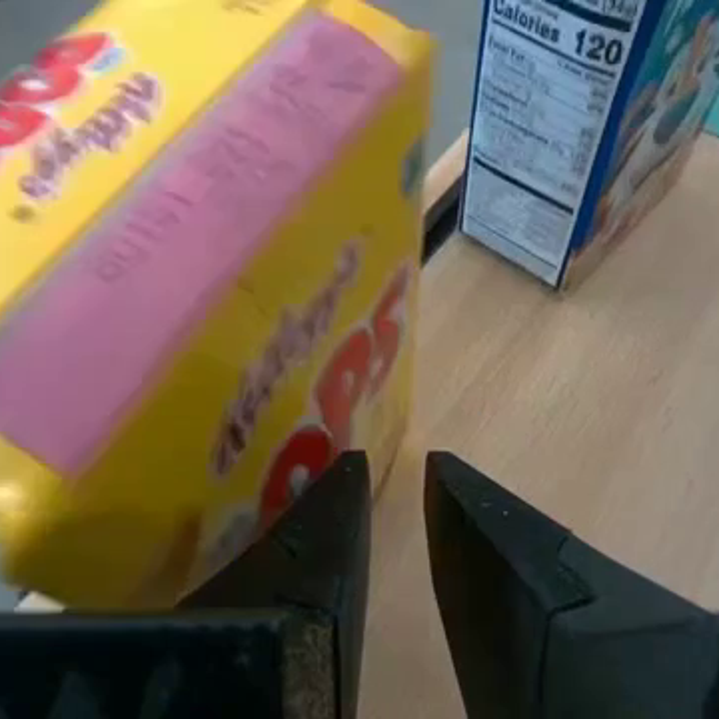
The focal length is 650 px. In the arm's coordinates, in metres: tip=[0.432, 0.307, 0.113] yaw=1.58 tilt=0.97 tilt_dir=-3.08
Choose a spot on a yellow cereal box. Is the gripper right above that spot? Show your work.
Yellow cereal box: at (90, 320)
Going straight down, the gripper lands at: (400, 585)
Error right in the image ≈ -0.025 m
Error up in the image ≈ -0.014 m (measured in the arm's xy plane; from this camera angle, the point appears above the landing spot)
Image right, in the arm's axes = (cos(yaw), sin(yaw)) = (cos(1.58), sin(1.58)) = (-0.009, 1.000)
Image up, in the arm's axes = (-sin(yaw), cos(yaw)) = (-1.000, -0.009)
Move = error right × image right + error up × image up = -0.025 × (-0.009, 1.000) + (-0.014) × (-1.000, -0.009) = (0.014, -0.025) m
Goal = tip + move = (0.432, 0.307) + (0.014, -0.025) = (0.446, 0.282) m
Distance to move = √(0.014² + (-0.025)²) = 0.029 m
Lined up (within 0.02 m)? 0.029 ≥ 0.02, so no
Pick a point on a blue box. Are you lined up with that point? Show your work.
Blue box: at (602, 70)
Going straight down, the gripper lands at: (400, 585)
Error right in the image ≈ 0.048 m
Error up in the image ≈ 0.083 m
Image right, in the arm's axes = (cos(yaw), sin(yaw)) = (cos(1.58), sin(1.58)) = (-0.009, 1.000)
Image up, in the arm's axes = (-sin(yaw), cos(yaw)) = (-1.000, -0.009)
Move = error right × image right + error up × image up = 0.048 × (-0.009, 1.000) + 0.083 × (-1.000, -0.009) = (-0.083, 0.047) m
Goal = tip + move = (0.432, 0.307) + (-0.083, 0.047) = (0.349, 0.354) m
Distance to move = √((-0.083)² + 0.047²) = 0.095 m
Lined up (within 0.02 m)? 0.095 ≥ 0.02, so no
